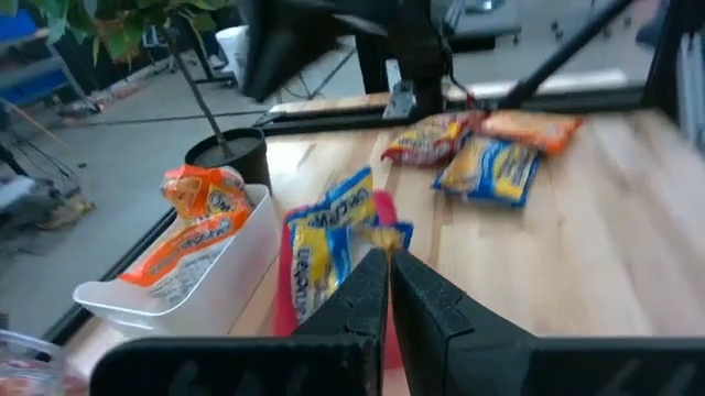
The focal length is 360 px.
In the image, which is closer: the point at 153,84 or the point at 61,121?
the point at 61,121

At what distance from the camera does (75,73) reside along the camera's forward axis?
466.2 centimetres

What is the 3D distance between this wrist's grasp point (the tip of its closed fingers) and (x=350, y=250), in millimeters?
221

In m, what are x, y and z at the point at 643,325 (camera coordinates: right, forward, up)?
(0.246, 0.302, -0.105)

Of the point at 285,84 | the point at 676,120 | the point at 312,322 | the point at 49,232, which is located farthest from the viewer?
the point at 49,232

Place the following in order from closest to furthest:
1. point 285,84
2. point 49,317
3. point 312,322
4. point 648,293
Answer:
point 312,322 < point 285,84 < point 648,293 < point 49,317

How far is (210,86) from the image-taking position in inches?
197.13

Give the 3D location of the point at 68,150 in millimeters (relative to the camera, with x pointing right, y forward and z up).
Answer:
(-3136, 3858, 566)

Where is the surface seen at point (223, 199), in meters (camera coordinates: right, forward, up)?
(-0.152, 0.407, 0.002)

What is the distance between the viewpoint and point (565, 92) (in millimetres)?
658

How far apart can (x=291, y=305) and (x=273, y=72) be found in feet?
0.656

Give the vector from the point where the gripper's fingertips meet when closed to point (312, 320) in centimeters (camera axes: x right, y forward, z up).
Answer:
(-1.8, -4.6, -0.2)

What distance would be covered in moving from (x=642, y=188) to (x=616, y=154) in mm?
86

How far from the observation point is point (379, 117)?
28.55 inches

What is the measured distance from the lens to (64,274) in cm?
209.1

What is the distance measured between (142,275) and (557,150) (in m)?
0.533

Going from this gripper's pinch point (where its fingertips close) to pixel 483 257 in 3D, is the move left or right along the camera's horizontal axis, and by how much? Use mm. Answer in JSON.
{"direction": "right", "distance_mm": 131}

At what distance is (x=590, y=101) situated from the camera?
2.026 feet

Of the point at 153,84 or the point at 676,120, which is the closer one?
the point at 676,120

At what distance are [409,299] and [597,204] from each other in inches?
17.80

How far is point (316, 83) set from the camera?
3.724 m

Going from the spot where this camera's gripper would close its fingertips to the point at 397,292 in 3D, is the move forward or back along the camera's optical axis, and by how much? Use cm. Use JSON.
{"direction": "back", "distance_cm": 2.1}

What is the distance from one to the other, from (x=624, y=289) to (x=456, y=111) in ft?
1.399

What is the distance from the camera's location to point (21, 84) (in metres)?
4.089

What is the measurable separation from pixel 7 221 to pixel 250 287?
3.456 meters

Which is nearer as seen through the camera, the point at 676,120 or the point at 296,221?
the point at 296,221

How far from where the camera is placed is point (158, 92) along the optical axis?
5.132m
